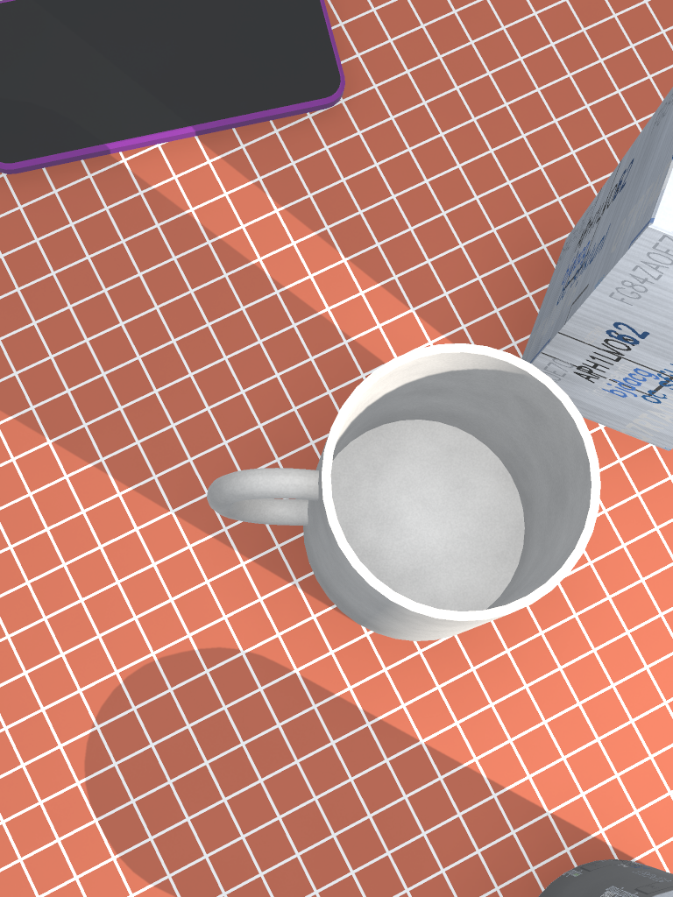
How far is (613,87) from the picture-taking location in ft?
2.051

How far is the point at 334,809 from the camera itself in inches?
22.16

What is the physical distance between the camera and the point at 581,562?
0.587 meters

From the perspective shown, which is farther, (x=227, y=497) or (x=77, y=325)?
(x=77, y=325)

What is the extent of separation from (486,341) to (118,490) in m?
0.158

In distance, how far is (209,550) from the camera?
1.894 ft

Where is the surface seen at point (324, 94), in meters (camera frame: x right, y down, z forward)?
(-0.005, -0.144, 0.606)

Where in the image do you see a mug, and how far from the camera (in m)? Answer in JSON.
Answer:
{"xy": [437, 493], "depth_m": 0.584}

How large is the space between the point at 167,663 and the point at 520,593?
142 millimetres

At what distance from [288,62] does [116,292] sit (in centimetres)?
11.8

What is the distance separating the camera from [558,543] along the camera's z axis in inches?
20.09

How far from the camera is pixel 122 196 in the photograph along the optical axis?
23.65 inches

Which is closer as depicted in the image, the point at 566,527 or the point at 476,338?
the point at 566,527

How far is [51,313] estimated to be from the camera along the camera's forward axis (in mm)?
590

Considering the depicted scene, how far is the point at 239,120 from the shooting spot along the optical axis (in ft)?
1.978

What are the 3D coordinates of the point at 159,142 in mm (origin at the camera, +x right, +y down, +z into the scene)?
(-72, -124, 603)

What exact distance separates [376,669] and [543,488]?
0.097m

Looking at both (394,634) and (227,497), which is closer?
(227,497)
